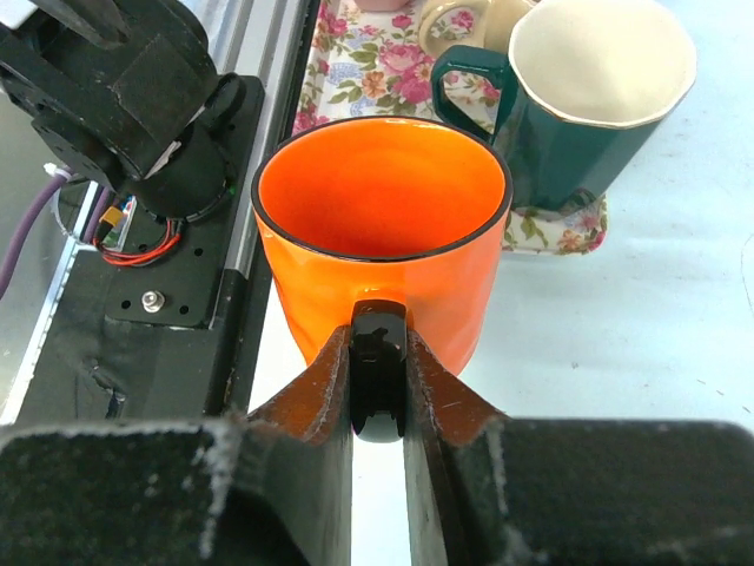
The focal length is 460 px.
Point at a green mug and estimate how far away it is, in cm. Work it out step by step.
Location: (587, 83)
Endpoints: (519, 22), (632, 157)
Size in the image = sqrt((632 - 519)^2 + (157 - 22)^2) = 176 px
True size ≈ 8.4 cm
Depth = focal length * true size / size in the image = 460 * 8.4 / 176 = 22.0 cm
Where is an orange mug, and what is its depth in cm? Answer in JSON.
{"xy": [378, 206], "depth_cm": 20.7}
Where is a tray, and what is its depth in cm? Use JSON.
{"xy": [368, 65], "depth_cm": 35.7}
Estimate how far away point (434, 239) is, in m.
0.207
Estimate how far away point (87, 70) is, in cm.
19.6
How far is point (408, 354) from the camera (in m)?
0.117
